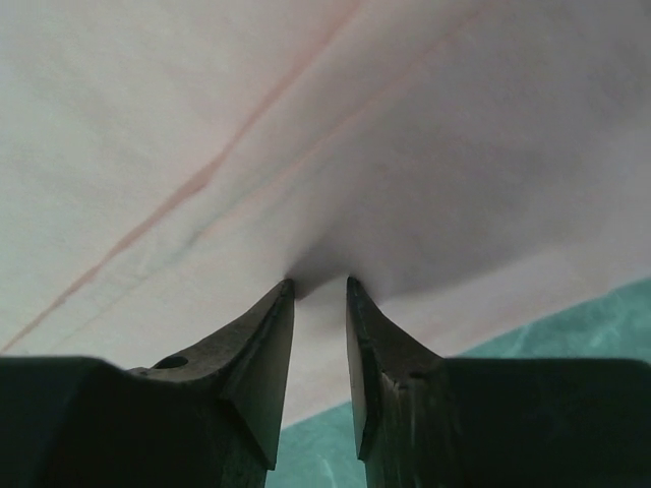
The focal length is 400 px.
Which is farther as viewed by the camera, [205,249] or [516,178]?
[205,249]

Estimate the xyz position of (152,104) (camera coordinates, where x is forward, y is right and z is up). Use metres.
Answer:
(0.117, -0.054, 0.041)

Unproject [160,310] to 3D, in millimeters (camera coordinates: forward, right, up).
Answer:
(163, -71, -28)

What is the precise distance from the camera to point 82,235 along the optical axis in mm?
145

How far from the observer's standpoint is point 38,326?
0.173 m

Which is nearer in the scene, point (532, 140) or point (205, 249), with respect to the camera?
point (532, 140)

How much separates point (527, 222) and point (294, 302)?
8.6cm

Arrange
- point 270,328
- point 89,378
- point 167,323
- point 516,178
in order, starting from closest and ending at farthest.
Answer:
point 89,378 < point 270,328 < point 516,178 < point 167,323

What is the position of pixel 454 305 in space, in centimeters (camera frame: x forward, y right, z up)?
(15.3, 4.6, -2.4)

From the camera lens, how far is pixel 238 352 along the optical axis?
8.3 centimetres

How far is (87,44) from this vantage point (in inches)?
4.29

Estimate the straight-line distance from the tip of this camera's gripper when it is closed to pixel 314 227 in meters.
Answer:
0.027

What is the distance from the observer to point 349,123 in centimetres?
11.6

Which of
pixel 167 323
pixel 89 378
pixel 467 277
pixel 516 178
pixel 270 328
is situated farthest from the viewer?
pixel 167 323

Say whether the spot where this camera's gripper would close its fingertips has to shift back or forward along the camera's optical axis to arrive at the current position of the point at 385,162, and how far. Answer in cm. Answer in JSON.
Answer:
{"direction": "back", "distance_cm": 2.7}

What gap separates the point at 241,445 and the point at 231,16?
0.102 metres

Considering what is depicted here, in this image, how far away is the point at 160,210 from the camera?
137 millimetres

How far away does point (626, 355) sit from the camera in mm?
165

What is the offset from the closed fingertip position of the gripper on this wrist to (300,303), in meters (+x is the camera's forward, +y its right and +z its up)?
(0.006, -0.007, -0.005)

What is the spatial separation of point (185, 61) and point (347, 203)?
0.063 meters

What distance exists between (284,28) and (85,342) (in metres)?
0.158

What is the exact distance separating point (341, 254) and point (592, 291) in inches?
3.72

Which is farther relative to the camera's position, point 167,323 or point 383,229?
point 167,323

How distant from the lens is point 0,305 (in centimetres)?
16.7

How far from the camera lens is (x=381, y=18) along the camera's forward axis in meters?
0.101

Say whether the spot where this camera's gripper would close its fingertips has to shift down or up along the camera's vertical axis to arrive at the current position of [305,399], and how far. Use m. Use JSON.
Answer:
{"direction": "down", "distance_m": 0.057}
